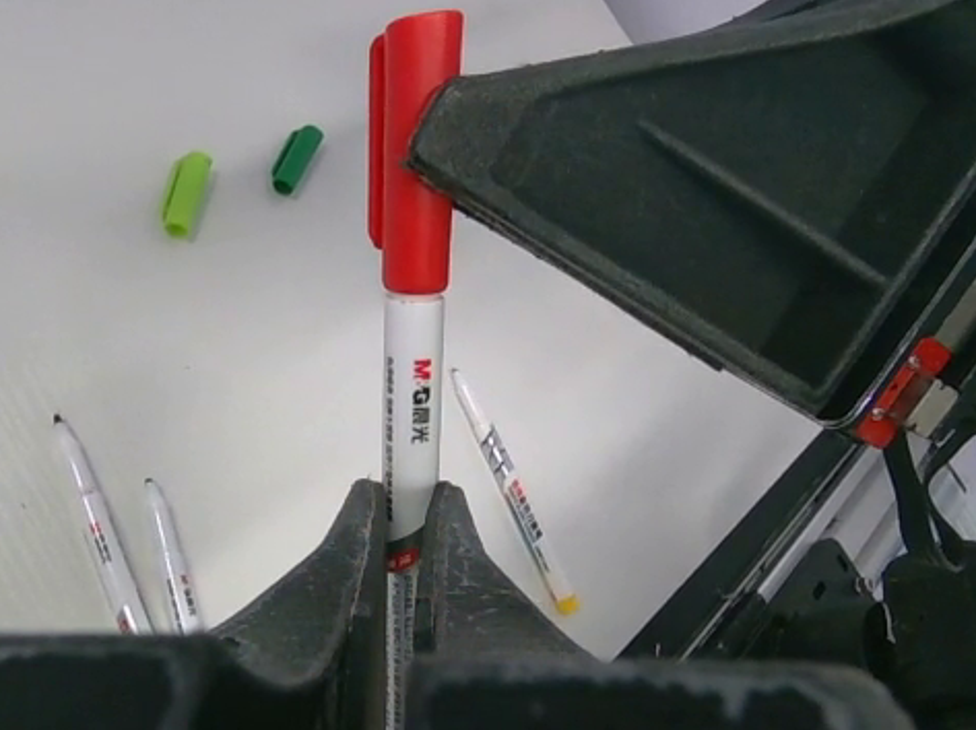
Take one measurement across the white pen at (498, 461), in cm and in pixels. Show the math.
Physical size: about 13.1 cm
Endpoints: (455, 370), (571, 614)
Size in pixels = sqrt((571 - 455)^2 + (614 - 370)^2) = 270 px
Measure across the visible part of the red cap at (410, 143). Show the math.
Physical size: about 3.9 cm
Endpoints: (401, 291), (418, 15)
Size in pixels = sqrt((418 - 401)^2 + (291 - 15)^2) = 277 px
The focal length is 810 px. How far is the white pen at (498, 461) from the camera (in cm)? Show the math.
Depth = focal length * physical size / size in pixels = 810 * 13.1 / 270 = 39.3 cm
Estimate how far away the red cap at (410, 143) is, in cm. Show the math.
Depth = focal length * physical size / size in pixels = 810 * 3.9 / 277 = 11.4 cm
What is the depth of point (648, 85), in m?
0.120
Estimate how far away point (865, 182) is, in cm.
13.0
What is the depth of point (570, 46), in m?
0.572
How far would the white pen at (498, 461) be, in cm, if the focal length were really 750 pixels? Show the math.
Depth = focal length * physical size / size in pixels = 750 * 13.1 / 270 = 36.4 cm
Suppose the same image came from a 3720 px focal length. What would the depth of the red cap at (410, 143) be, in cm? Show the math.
Depth = focal length * physical size / size in pixels = 3720 * 3.9 / 277 = 52.4 cm
